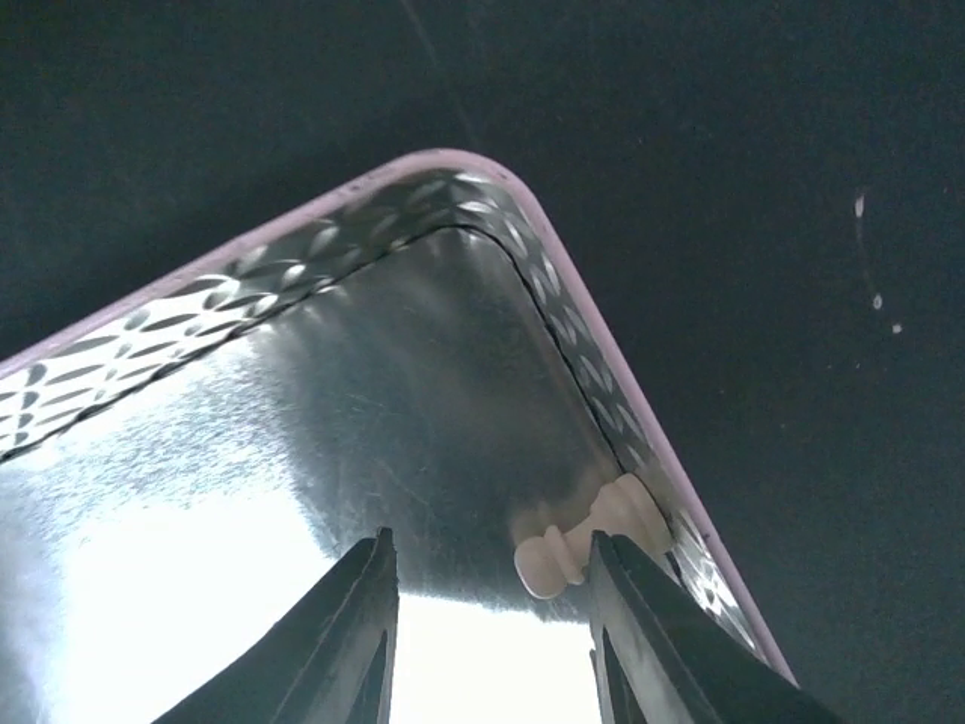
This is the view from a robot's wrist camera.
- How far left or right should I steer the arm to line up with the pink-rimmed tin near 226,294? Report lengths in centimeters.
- Left 4.6 centimeters.
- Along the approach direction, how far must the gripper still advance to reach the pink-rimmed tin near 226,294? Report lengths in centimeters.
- Around 2.4 centimeters.
